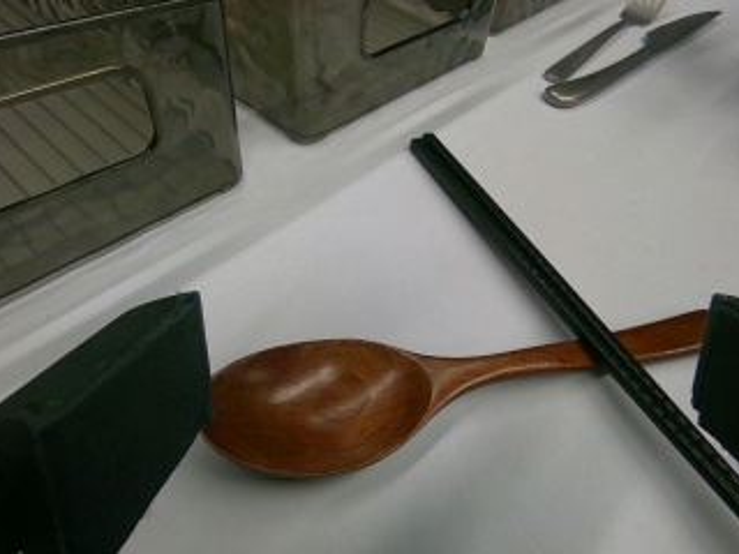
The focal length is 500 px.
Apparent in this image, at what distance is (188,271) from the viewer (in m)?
0.187

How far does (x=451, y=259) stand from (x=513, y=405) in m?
0.064

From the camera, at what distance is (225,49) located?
6.80 inches

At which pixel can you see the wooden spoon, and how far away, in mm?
(379,391), 144 mm

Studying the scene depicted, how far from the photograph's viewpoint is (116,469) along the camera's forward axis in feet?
0.213

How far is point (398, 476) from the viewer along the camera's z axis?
0.472ft

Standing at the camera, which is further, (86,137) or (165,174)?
(86,137)

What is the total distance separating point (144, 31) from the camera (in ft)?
0.489

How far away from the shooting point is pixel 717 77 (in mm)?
316

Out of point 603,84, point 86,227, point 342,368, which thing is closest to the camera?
point 342,368

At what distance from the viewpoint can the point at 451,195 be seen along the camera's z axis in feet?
0.720

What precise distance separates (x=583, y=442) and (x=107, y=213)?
0.177 meters

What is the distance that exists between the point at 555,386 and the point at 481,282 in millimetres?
48

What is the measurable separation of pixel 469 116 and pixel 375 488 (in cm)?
19.6

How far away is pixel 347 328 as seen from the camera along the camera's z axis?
17.5 cm

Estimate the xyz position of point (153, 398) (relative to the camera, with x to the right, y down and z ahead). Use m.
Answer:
(-0.030, 0.017, 0.072)

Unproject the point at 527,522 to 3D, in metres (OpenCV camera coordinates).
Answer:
(0.045, 0.069, 0.138)

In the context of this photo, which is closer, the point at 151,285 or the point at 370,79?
the point at 151,285
